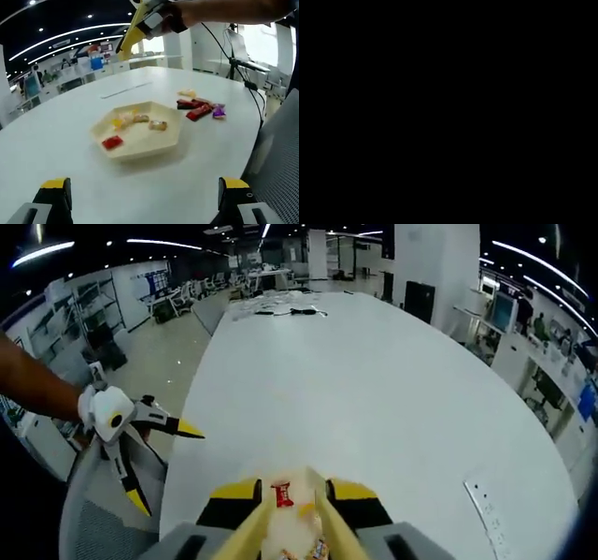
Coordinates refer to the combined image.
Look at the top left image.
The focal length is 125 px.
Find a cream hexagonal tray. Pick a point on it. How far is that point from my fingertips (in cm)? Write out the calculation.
Where the fingertips would meet: pixel (141, 174), depth ≈ 12.4 cm
Cream hexagonal tray: pixel (138, 147), depth ≈ 25.3 cm
Ahead = object depth − fingertip depth = 25.3 − 12.4 = 12.9 cm
Right of the fingertips ≈ -0.8 cm
Down from the fingertips ≈ -0.6 cm
Distance = √(ahead² + right² + down²) = √(12.9² + (-0.8)² + (-0.6)²) = 12.9 cm
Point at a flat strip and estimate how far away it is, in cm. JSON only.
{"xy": [125, 90], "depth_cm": 62.2}
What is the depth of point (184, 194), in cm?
16.0
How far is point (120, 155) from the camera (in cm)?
20.5
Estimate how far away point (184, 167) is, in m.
0.202
